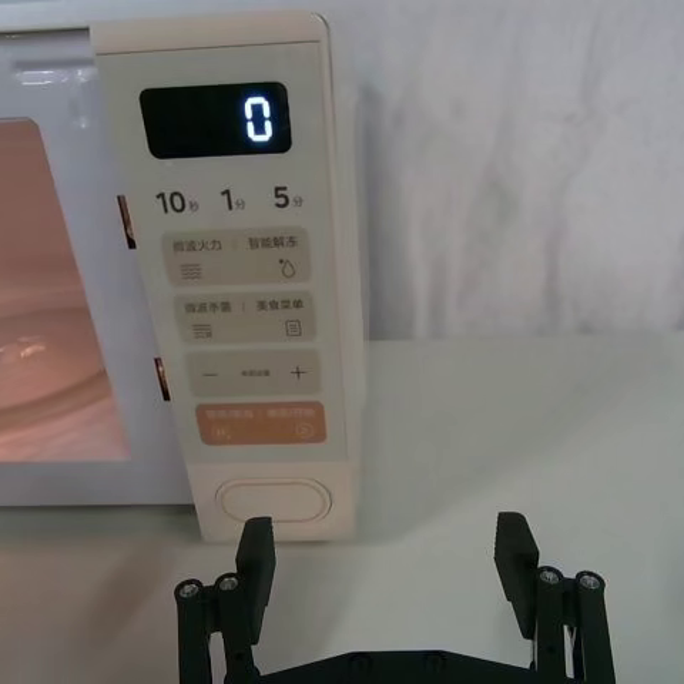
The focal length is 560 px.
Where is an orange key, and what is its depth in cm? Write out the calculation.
Location: (261, 425)
Endpoints: (199, 425), (325, 422)
Span in pixels = sqrt((325 - 199)**2 + (425 - 422)**2) = 126 px
Real span ~ 5.9 cm
Depth = focal length * real span / span in pixels = 560 * 5.9 / 126 = 26.2 cm
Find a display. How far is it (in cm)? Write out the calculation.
Location: (217, 118)
Endpoints: (144, 124), (289, 116)
Span in pixels = sqrt((289 - 144)**2 + (124 - 116)**2) = 145 px
Real span ~ 5.2 cm
Depth = focal length * real span / span in pixels = 560 * 5.2 / 145 = 20.1 cm
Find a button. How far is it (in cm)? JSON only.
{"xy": [274, 500], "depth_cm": 27.8}
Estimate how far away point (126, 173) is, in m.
0.21
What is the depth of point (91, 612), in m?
0.27
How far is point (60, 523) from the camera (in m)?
0.32
